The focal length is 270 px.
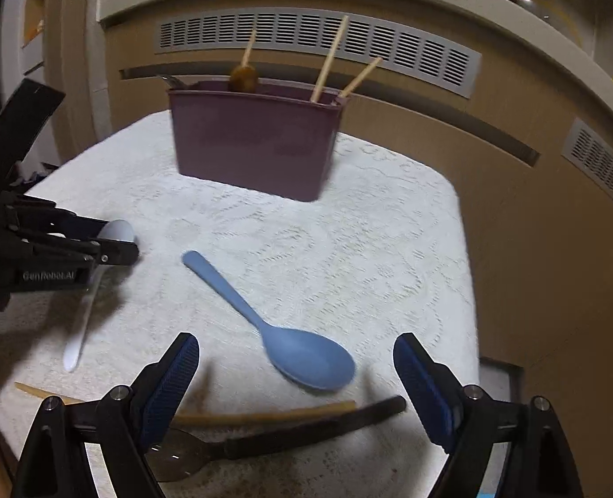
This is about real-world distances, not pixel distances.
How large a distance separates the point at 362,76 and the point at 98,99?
65.6 cm

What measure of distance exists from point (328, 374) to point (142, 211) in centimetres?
23.1

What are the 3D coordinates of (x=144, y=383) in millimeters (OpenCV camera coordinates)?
(-52, 43, 69)

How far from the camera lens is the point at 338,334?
0.572 ft

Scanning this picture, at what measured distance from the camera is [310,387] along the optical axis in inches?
5.71

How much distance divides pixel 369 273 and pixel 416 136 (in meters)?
0.28

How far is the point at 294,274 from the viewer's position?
20.8 cm

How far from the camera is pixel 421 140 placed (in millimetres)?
378

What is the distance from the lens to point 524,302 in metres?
0.46

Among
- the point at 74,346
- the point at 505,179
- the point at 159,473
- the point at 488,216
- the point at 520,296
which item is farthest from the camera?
the point at 520,296

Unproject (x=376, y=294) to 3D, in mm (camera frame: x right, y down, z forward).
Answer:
(54, 35, 203)

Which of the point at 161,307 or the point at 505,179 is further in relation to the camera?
the point at 505,179

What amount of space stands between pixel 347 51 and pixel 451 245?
1.025 ft

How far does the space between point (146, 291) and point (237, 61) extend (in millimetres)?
425

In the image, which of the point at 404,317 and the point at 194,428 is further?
the point at 404,317

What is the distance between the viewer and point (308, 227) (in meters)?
0.25

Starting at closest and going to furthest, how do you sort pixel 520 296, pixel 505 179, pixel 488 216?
pixel 505 179
pixel 488 216
pixel 520 296

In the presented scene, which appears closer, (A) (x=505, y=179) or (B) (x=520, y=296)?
(A) (x=505, y=179)

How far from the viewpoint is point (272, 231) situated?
0.791 feet

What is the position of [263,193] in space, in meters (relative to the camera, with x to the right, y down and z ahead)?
(-0.045, -0.059, 0.283)

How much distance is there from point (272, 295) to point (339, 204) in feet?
0.45

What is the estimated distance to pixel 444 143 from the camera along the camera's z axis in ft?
1.20

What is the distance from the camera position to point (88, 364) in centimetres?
12.4
